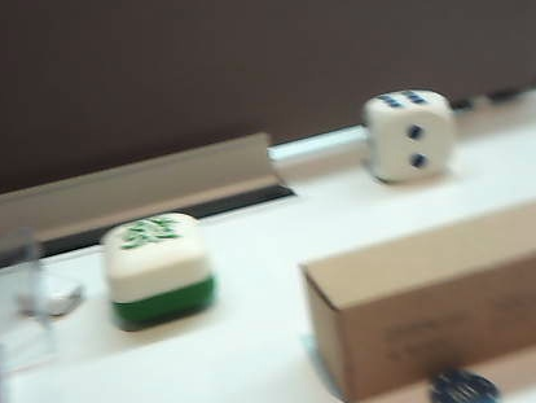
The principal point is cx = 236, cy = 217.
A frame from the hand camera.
[request] Relative to the camera, where is the blue chip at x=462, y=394? Axes are x right, y down, z forward; units are centimeters.
[reply] (13.2, 10.3, 34.5)
[request] Can you work out the 3D position of the white die relative to the camera? Please use x right, y down, z forward and give the numbers in centimeters.
[reply] (18.4, -9.8, 62.0)
